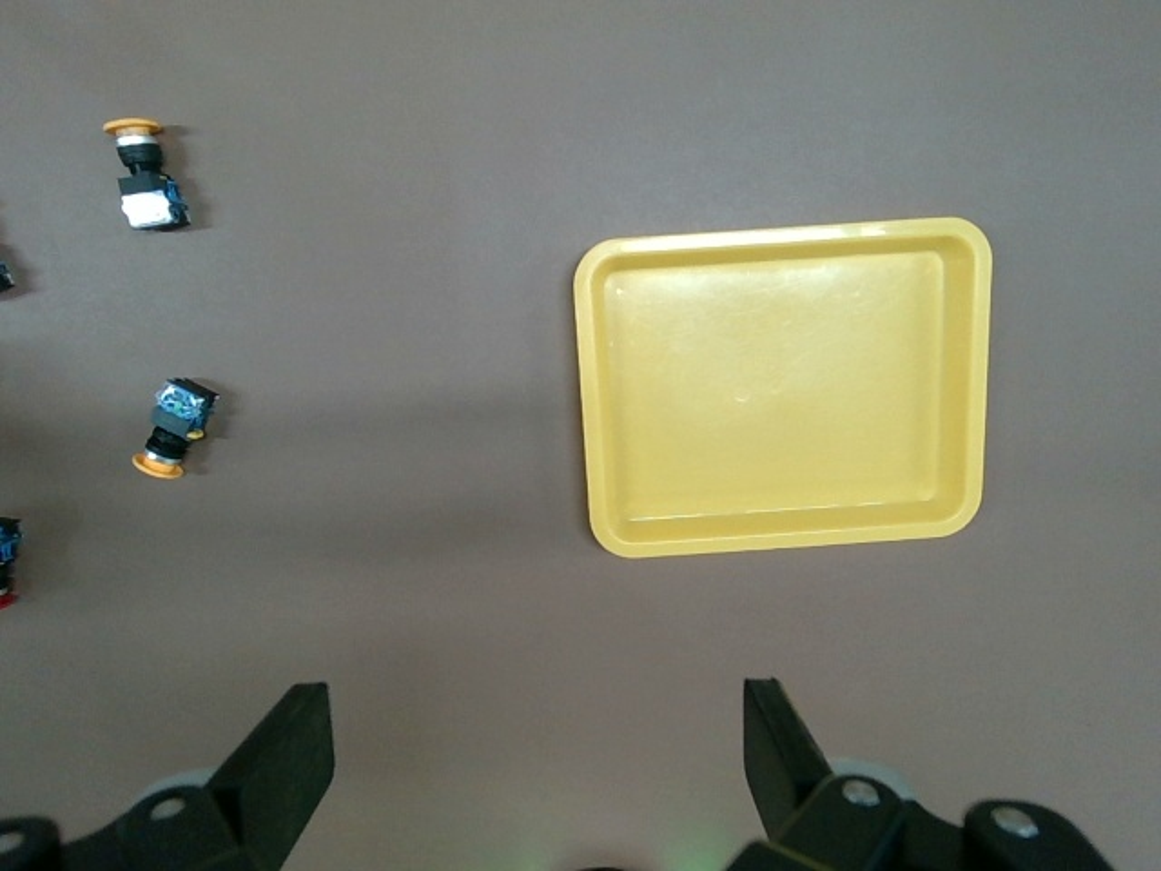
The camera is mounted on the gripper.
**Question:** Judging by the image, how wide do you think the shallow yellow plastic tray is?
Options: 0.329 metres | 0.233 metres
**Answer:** 0.329 metres

